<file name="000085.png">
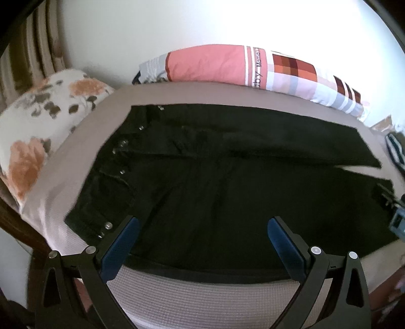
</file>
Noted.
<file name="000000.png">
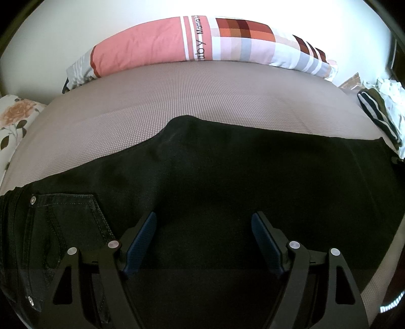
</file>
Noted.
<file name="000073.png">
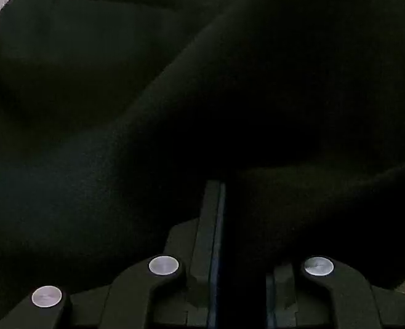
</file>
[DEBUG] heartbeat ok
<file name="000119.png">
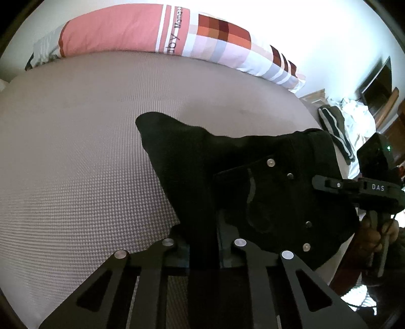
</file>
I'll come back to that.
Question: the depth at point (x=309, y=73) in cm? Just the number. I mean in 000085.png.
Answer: 36.5

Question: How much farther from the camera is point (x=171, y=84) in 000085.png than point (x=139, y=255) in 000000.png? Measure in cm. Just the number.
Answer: 44.2

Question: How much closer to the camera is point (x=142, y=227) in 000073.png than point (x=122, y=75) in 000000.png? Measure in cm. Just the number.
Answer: 18.7

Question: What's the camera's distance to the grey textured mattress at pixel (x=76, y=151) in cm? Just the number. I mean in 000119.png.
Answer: 13.8

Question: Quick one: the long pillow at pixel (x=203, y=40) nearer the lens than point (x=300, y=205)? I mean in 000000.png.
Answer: No

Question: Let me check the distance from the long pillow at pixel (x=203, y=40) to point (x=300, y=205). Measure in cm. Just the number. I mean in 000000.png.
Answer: 43.3

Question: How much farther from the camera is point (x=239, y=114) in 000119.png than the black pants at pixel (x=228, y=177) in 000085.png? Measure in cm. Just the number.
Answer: 5.2

